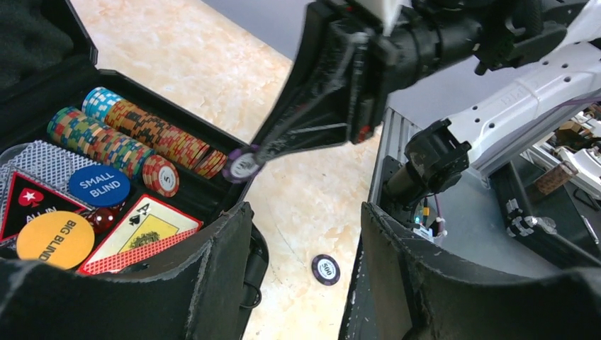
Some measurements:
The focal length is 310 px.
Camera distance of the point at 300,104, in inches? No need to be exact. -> Around 9 inches
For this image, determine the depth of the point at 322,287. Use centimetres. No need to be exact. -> Around 37 centimetres
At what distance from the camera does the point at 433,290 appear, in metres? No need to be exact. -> Around 0.06 metres
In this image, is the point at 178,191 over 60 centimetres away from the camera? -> No
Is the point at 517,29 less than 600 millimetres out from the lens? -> Yes
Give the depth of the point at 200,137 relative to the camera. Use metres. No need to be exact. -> Around 0.37 metres
